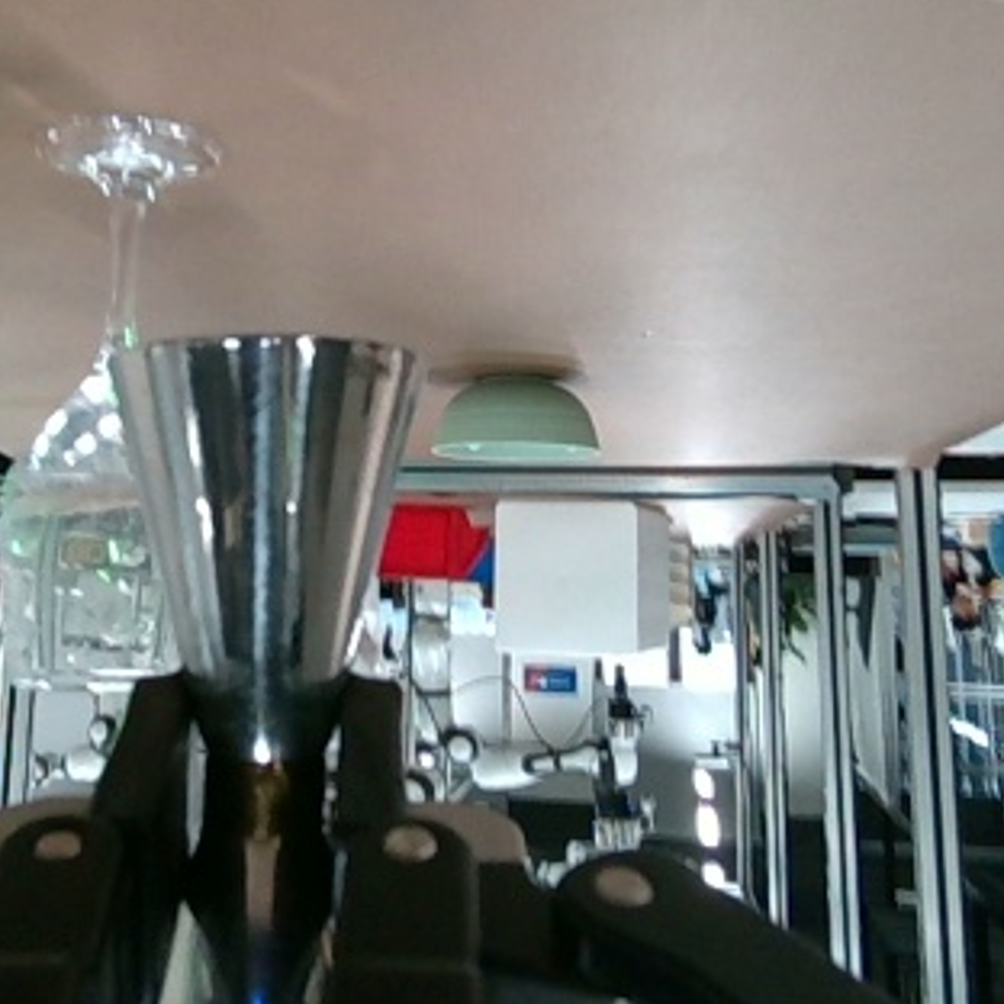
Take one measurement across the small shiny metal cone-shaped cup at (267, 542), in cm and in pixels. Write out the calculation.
Physical size: about 5.0 cm
Endpoints: (267, 336), (267, 761)
Size in the image = 761 - 336 = 425 px
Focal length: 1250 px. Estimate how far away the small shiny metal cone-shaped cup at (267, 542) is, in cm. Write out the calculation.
Distance from the camera = focal length * physical size / size in the image = 1250 * 5.0 / 425 = 14.7 cm
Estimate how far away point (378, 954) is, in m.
0.096
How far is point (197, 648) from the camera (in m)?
0.149
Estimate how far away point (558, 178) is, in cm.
49.5
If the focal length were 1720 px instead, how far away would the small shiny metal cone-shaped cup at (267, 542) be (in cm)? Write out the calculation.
Distance from the camera = focal length * physical size / size in the image = 1720 * 5.0 / 425 = 20.2 cm
